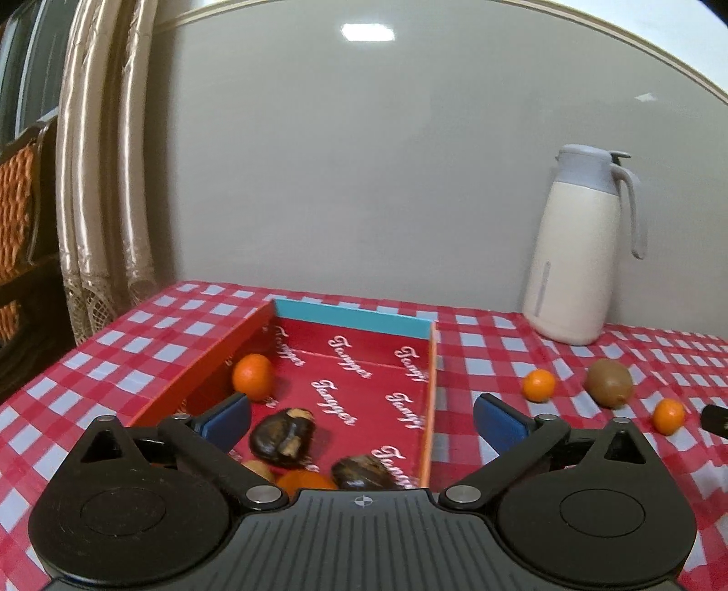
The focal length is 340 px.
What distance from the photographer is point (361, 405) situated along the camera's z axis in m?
0.277

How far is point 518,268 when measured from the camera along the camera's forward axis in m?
0.496

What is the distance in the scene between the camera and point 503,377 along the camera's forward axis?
327mm

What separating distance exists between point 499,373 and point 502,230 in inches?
9.86

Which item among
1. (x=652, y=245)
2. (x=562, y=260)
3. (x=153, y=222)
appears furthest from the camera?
(x=153, y=222)

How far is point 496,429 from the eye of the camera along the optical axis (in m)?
0.115

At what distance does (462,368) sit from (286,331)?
0.186m

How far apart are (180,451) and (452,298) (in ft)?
1.639

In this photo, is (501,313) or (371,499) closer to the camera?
(371,499)

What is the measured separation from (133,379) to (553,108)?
2.133ft

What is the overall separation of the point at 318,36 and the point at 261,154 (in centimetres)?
22.3

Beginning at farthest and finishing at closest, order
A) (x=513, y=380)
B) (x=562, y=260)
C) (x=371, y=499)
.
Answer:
(x=562, y=260)
(x=513, y=380)
(x=371, y=499)

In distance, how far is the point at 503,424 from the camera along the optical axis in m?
0.111

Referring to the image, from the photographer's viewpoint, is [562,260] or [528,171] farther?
[528,171]

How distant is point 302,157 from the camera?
1.587 ft

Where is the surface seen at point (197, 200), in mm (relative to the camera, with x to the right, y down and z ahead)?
(-298, -204, 535)

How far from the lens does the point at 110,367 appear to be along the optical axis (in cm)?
28.5

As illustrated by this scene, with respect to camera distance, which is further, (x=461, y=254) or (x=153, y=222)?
(x=153, y=222)

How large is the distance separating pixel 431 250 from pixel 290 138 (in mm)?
285

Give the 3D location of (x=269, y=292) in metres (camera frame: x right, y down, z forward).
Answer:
(-0.144, -0.033, 0.507)

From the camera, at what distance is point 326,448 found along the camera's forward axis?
227 mm

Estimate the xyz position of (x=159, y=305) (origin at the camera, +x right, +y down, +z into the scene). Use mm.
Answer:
(-299, -12, 435)

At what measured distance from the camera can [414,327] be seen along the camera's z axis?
1.030ft
